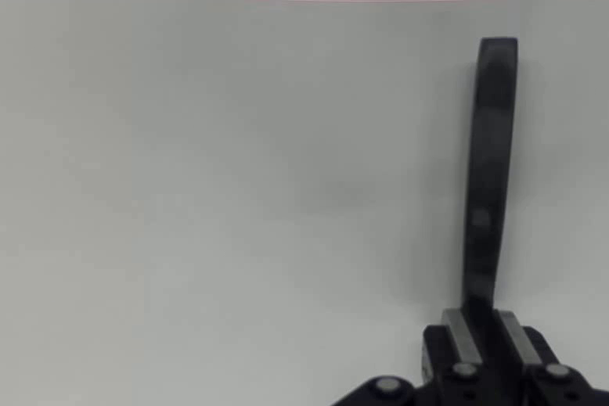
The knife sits 15 cm from the camera.
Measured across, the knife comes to 1 cm.
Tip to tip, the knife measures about 7 cm.
